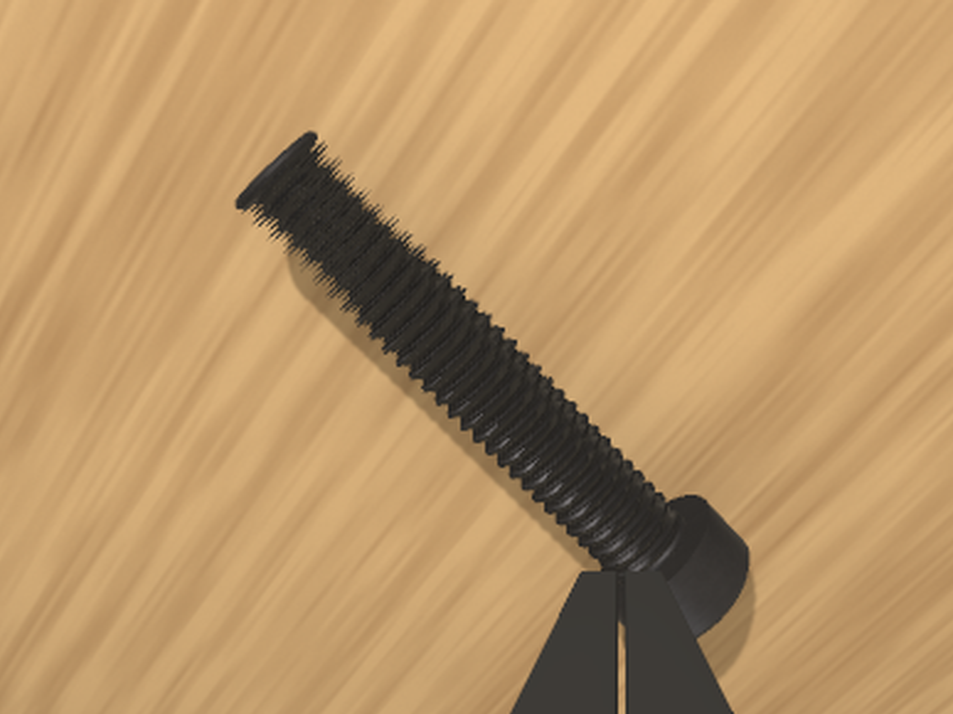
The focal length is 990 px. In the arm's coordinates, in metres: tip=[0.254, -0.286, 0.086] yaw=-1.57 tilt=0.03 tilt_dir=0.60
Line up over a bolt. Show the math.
Bolt: at (498, 390)
Where the gripper would land: (626, 378)
Gap right in the image ~ -0.024 m
Gap up in the image ~ 0.007 m
Image right, in the arm's axes = (cos(yaw), sin(yaw)) = (cos(-1.57), sin(-1.57)) = (0.001, -1.000)
Image up, in the arm's axes = (-sin(yaw), cos(yaw)) = (1.000, 0.001)
Move = gap right * image right + gap up * image up = -0.024 * (0.001, -1.000) + 0.007 * (1.000, 0.001) = (0.007, 0.024) m
Goal = tip + move = (0.254, -0.286) + (0.007, 0.024) = (0.261, -0.262) m
Length of the move = sqrt(0.007**2 + 0.024**2) = 0.025 m
Lined up to begin with (within 0.02 m)? 0.025 >= 0.02, so no
